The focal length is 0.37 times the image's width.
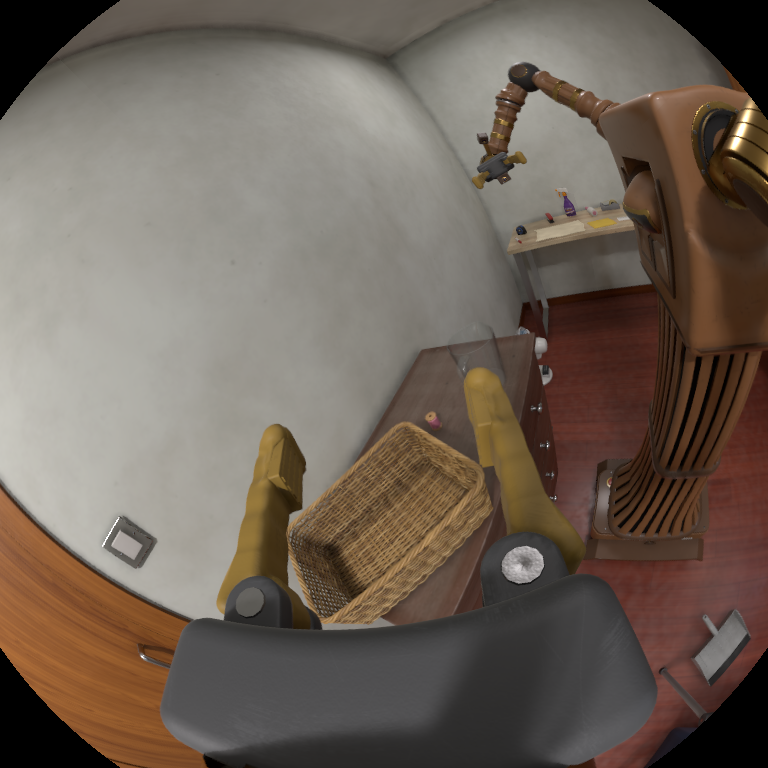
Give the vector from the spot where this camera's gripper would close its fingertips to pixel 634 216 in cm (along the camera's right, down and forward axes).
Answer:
(37.4, -26.8, 10.8)

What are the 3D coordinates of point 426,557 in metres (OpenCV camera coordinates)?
(0.064, 0.262, 0.365)

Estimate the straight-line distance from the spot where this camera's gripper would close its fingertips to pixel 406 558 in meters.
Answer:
0.303

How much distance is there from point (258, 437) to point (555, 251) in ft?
7.981

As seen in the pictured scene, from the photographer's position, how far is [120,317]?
357mm

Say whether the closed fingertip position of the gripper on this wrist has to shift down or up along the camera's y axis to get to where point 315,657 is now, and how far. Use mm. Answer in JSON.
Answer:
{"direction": "down", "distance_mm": 24}

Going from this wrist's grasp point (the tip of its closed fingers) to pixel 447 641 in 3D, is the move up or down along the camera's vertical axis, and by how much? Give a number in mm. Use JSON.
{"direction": "down", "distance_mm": 18}

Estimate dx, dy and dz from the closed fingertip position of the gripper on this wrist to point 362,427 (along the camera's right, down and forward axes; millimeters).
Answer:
(-60, 107, 672)

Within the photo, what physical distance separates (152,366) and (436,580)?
0.653 metres

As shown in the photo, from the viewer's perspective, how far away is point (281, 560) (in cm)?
7.6

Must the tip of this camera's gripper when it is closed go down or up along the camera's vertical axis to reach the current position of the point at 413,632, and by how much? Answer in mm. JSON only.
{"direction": "down", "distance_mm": 19}

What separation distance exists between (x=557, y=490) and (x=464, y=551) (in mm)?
1036

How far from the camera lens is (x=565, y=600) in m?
0.026

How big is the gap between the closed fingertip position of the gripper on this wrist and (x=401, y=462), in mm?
481

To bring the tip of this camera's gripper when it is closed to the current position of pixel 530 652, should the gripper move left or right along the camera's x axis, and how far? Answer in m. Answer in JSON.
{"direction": "right", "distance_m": 0.022}

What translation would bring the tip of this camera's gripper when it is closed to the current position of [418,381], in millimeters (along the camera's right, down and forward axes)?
(111, -27, 744)

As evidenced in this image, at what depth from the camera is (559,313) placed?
6.757 ft

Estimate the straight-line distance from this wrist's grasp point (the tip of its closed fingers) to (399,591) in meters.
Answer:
0.399

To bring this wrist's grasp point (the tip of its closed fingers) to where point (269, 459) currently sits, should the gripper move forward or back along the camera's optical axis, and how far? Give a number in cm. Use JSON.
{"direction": "back", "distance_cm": 2.4}

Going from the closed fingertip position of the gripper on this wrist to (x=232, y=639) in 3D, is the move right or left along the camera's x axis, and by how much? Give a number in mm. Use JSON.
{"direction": "left", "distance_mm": 26}
